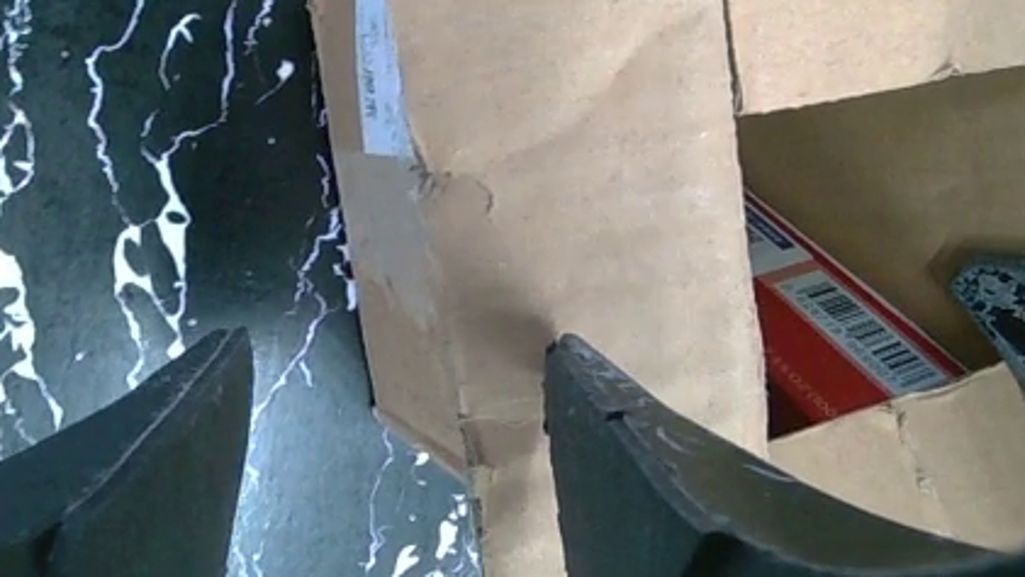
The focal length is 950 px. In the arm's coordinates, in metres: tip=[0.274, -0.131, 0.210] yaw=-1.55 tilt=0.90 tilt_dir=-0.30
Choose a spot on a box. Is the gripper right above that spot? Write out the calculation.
Box: at (575, 79)
Going straight down, the gripper lands at: (191, 268)
Error right in the image ≈ 0.024 m
Error up in the image ≈ 0.044 m
Image right, in the arm's axes = (cos(yaw), sin(yaw)) = (cos(-1.55), sin(-1.55)) = (0.021, -1.000)
Image up, in the arm's axes = (-sin(yaw), cos(yaw)) = (1.000, 0.021)
Move = error right · image right + error up · image up = 0.024 · (0.021, -1.000) + 0.044 · (1.000, 0.021) = (0.045, -0.023) m
Target = tip + move = (0.274, -0.131) + (0.045, -0.023) = (0.319, -0.154) m
Distance to move = √(0.045² + (-0.023)²) = 0.051 m
Lined up (within 0.02 m)? 0.051 ≥ 0.02, so no
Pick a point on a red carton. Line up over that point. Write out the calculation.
Red carton: at (831, 334)
Going straight down, the gripper lands at: (191, 268)
Error right in the image ≈ 0.131 m
Error up in the image ≈ -0.007 m
Image right, in the arm's axes = (cos(yaw), sin(yaw)) = (cos(-1.55), sin(-1.55)) = (0.021, -1.000)
Image up, in the arm's axes = (-sin(yaw), cos(yaw)) = (1.000, 0.021)
Move = error right · image right + error up · image up = 0.131 · (0.021, -1.000) + (-0.007) · (1.000, 0.021) = (-0.004, -0.131) m
Target = tip + move = (0.274, -0.131) + (-0.004, -0.131) = (0.270, -0.262) m
Distance to move = √((-0.004)² + (-0.131)²) = 0.131 m
Lined up to begin with (within 0.02 m)? 0.131 ≥ 0.02, so no
